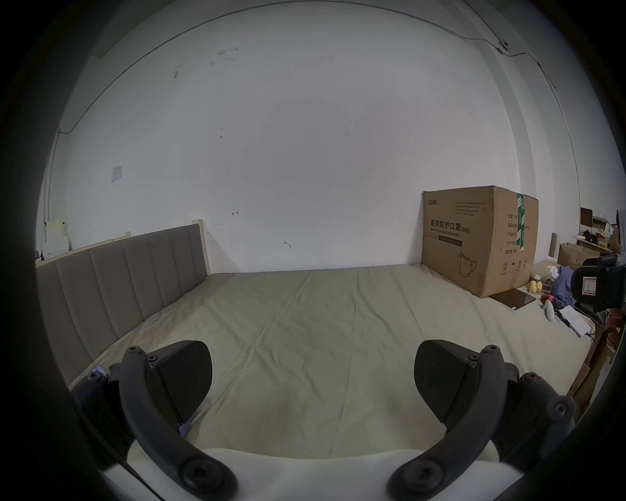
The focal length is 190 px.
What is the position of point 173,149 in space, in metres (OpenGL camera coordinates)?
(-1.055, 0.769, -0.993)

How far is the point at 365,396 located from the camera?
0.985ft

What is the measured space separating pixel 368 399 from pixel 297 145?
4.041 ft

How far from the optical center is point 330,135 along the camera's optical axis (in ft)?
3.316

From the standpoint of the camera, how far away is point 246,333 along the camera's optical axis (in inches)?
21.20

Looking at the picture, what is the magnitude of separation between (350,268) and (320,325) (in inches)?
23.87

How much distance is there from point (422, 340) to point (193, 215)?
143.8cm

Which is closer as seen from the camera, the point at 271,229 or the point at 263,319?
the point at 263,319

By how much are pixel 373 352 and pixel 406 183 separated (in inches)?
41.97

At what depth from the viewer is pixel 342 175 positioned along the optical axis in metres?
1.072

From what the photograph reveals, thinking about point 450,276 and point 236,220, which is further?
point 236,220

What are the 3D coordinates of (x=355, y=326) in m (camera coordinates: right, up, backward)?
(0.136, -0.245, -0.559)

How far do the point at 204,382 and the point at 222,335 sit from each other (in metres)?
0.555

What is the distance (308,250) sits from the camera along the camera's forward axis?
1.175 meters

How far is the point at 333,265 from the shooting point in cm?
119.5

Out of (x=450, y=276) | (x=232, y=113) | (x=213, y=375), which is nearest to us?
(x=213, y=375)

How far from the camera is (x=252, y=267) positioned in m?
1.198

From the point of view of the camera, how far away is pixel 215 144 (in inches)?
39.71

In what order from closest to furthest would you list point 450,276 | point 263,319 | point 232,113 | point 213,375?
point 213,375 < point 263,319 < point 450,276 < point 232,113

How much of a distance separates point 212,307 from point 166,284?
30.0cm

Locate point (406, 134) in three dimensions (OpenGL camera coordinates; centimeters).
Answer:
(63.3, 78.8, -99.0)

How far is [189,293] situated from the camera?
0.845 m

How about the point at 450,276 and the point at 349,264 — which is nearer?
the point at 450,276
